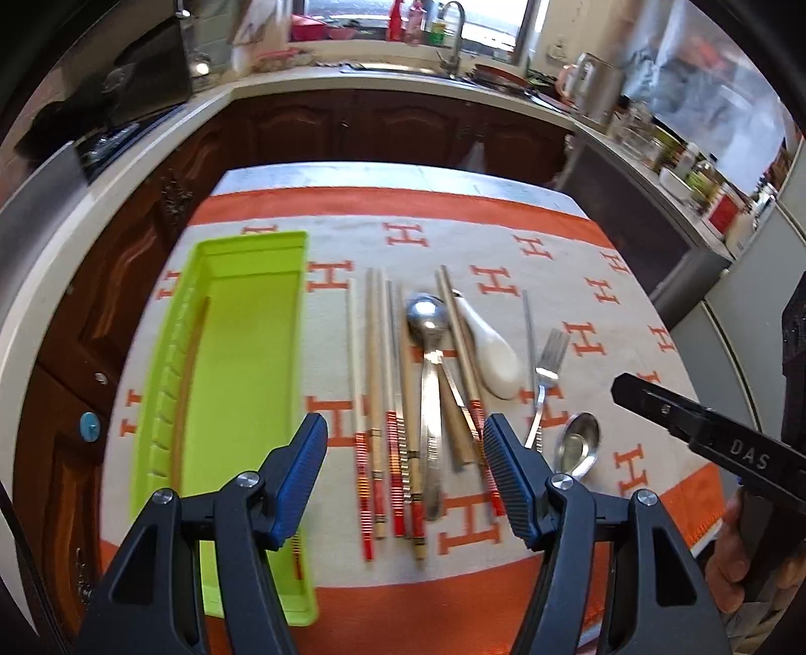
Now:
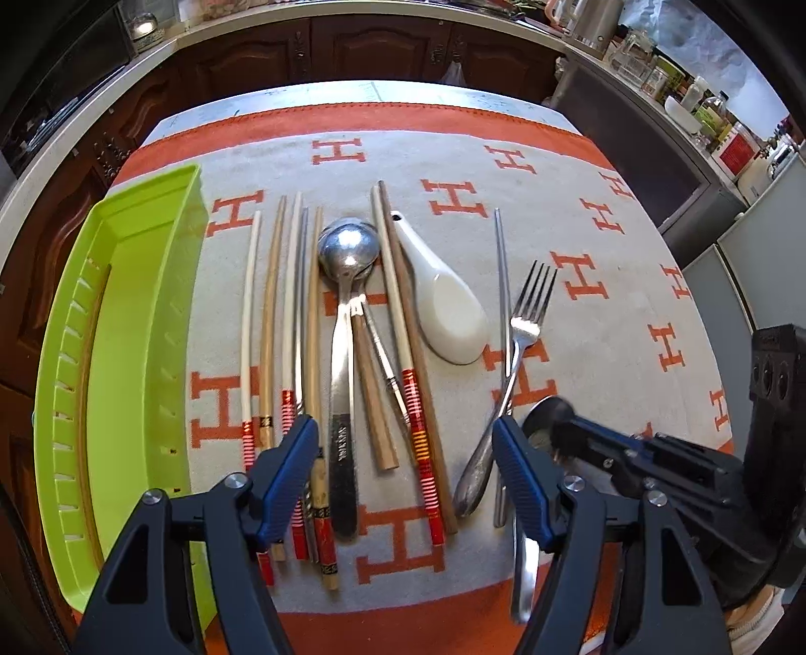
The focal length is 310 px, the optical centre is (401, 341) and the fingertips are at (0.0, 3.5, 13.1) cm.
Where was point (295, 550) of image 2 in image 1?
[394, 528]
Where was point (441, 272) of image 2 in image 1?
[492, 336]
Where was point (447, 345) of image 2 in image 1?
[497, 386]
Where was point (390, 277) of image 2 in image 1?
[457, 338]
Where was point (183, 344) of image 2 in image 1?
[300, 375]
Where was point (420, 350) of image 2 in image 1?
[480, 388]
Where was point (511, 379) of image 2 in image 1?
[539, 409]
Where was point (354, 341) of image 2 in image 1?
[439, 381]
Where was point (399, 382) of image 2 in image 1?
[468, 408]
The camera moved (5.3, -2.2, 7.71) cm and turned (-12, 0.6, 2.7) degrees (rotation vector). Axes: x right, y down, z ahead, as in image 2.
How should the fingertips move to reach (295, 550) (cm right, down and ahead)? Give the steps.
Match in image 1: (394, 528)
Lens distortion: too large to triangulate
Estimated depth ~ 12.6 cm
Right of the camera ~ -5.4 cm
Down from the camera ~ 10.7 cm
From the fingertips = (right, down, depth) - fingertips = (-5.4, 10.7, 12.6) - (0.0, 3.5, 13.1) = (-5.4, 7.2, -0.5) cm
Is that point where the fingertips would close? no
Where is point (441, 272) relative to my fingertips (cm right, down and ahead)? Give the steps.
Match in image 1: (492, 336)
Lens distortion: too large to triangulate
Estimated depth ~ 18.0 cm
Right of the camera = (x - centre x) * depth / focal length = (441 - 401) * 18.0 / 310 = 2.3 cm
Down from the camera = (y - centre y) * depth / focal length = (272 - 341) * 18.0 / 310 = -4.0 cm
From the fingertips = (right, down, depth) - fingertips = (2.3, -4.0, 18.0) - (0.0, 3.5, 13.1) = (2.3, -7.5, 4.9) cm
Is that point where the fingertips would close? no
